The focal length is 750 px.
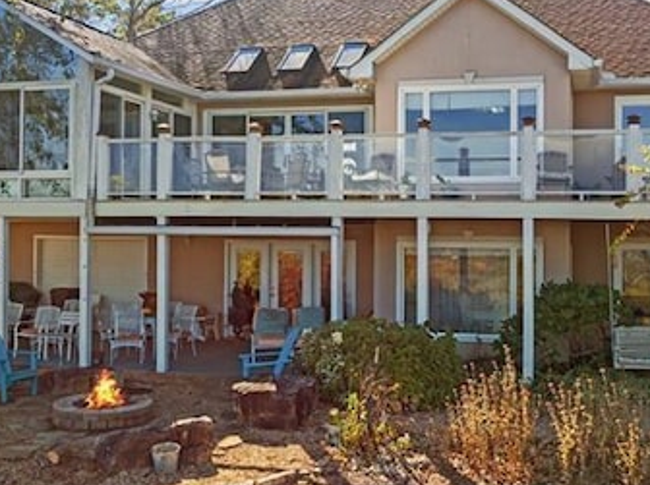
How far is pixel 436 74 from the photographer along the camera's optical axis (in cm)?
1416

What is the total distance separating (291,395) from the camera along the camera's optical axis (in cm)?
1003

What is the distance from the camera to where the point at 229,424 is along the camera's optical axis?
10.3 metres

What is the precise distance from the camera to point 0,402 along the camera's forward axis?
11.5 metres

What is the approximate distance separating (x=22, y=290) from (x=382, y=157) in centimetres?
935

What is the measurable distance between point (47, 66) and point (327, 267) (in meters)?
6.77

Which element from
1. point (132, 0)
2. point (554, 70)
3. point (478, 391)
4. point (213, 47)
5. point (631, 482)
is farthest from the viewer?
point (132, 0)

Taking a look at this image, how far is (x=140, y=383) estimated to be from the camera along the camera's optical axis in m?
12.3

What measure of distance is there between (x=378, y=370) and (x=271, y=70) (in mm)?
8960

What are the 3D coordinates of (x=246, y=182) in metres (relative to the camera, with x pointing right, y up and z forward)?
(-1.35, 1.05, 13.18)

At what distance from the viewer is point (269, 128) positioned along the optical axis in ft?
55.3

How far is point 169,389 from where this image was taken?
12.1m

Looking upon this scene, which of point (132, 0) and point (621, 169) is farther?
point (132, 0)

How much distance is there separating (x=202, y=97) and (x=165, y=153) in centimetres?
360

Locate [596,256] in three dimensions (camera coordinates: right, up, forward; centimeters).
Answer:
(536, -26, 1444)

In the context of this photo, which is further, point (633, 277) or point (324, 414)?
point (633, 277)

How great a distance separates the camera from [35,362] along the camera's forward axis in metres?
12.7

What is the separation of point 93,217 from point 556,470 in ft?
31.3

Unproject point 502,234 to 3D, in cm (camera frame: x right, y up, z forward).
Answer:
(334, 15, 1393)

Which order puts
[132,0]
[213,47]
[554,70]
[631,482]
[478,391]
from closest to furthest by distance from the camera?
[631,482] → [478,391] → [554,70] → [213,47] → [132,0]

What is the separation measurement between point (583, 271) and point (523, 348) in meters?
3.23

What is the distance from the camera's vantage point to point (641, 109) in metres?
14.2

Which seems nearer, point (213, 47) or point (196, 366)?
point (196, 366)
